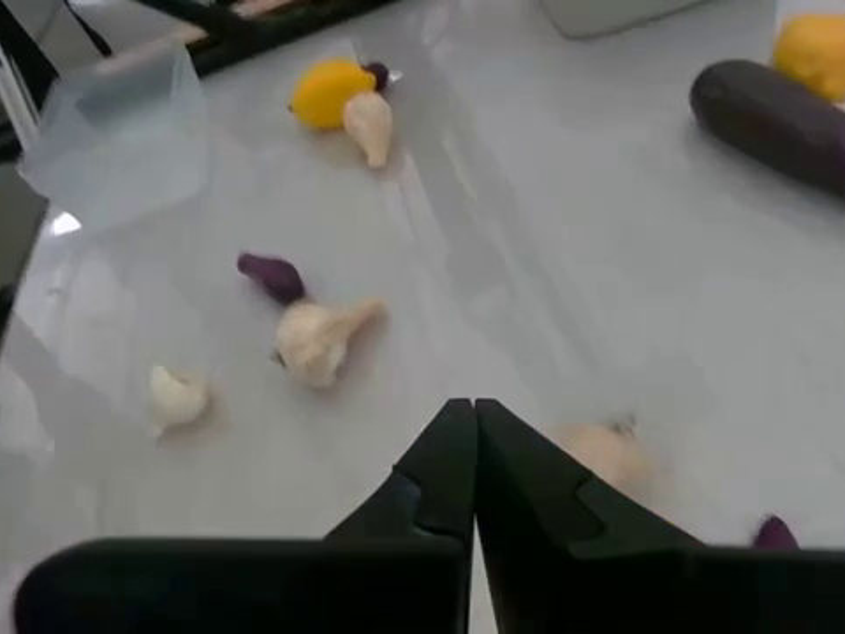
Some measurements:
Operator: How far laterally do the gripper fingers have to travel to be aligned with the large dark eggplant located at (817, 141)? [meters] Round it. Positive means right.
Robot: 0.20
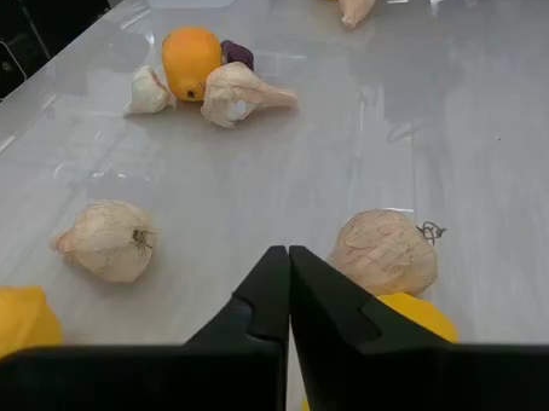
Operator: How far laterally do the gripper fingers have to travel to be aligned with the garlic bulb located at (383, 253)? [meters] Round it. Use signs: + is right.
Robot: 0.04
